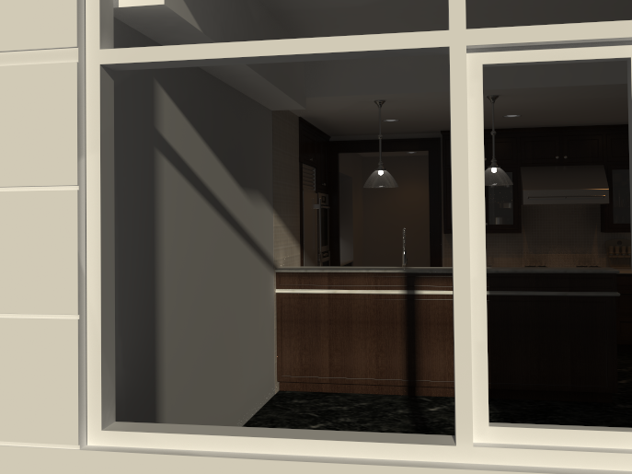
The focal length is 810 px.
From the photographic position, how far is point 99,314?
3.39 metres

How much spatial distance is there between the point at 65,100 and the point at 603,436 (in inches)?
98.5

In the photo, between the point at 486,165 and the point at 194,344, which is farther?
the point at 486,165

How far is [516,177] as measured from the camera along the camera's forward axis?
980cm

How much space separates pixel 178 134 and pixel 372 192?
9424mm

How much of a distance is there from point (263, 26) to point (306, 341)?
9.62 feet

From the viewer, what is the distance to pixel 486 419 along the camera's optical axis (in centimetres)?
323

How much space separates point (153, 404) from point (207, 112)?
76.4 inches

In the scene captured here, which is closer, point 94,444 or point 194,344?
point 94,444

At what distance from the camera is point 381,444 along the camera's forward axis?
3.23 m

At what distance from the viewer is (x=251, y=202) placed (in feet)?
20.9

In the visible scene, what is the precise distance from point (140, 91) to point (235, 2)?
1.04 meters

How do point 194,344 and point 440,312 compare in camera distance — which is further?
point 440,312

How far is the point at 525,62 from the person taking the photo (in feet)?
10.4

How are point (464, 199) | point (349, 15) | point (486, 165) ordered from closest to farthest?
point (464, 199) → point (349, 15) → point (486, 165)

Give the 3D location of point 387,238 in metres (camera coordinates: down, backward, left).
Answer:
(0.03, -13.90, -1.21)

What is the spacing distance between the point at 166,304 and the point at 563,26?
2.52 meters

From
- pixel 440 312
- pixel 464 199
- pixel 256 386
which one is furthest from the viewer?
pixel 440 312

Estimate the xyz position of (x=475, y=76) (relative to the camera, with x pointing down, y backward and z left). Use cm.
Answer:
(-63, -321, -62)

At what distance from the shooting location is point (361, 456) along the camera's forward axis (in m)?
3.24

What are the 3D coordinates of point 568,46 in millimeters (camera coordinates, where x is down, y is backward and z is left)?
(-734, -3154, -972)

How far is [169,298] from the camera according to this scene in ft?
14.8

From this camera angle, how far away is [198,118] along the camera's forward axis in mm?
5025
